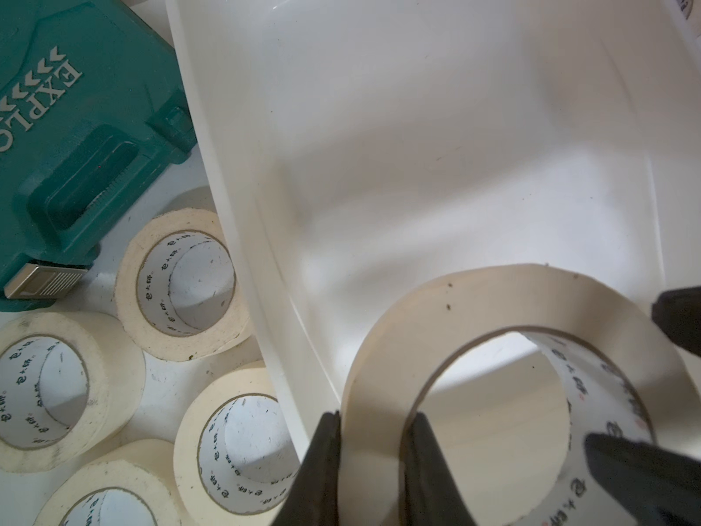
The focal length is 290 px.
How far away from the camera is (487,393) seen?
0.244 m

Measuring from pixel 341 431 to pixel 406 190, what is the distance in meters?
0.224

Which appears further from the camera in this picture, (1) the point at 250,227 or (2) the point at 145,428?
(2) the point at 145,428

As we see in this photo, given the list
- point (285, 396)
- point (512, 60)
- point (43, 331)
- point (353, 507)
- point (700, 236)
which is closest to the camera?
point (353, 507)

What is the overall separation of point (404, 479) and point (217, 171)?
18.7 cm

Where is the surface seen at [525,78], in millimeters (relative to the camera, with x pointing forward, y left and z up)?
(271, -171, 168)

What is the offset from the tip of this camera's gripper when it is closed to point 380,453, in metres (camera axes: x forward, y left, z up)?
(-0.018, 0.000, 0.003)

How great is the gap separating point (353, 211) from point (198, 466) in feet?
0.737

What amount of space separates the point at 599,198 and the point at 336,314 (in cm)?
26.2

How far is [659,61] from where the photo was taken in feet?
0.697

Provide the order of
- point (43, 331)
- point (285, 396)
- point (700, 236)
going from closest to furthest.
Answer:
point (285, 396) → point (700, 236) → point (43, 331)

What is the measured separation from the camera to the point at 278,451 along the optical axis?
259 mm

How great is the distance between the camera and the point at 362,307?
0.264 m

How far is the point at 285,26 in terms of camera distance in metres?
0.301

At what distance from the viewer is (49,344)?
0.926 ft

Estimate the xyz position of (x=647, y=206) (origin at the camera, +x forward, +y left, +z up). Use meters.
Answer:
(0.242, -0.269, 0.048)

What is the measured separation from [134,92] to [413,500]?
12.51 inches

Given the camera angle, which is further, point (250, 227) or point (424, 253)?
point (424, 253)

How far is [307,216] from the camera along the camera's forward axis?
0.278 metres

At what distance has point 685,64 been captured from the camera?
0.196m

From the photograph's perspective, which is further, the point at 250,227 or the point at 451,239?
the point at 451,239

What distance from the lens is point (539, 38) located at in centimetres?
27.3

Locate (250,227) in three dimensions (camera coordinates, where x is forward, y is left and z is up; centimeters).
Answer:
(20.6, 6.7, 2.3)

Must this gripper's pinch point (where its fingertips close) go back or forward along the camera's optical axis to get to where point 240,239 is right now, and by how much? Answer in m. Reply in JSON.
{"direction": "forward", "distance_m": 0.092}

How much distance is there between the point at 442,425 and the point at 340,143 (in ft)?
0.835

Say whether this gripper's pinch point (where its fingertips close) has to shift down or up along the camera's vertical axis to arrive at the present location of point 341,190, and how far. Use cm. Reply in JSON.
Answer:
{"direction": "up", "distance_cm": 11.4}

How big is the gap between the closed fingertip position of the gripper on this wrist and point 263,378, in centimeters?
15.9
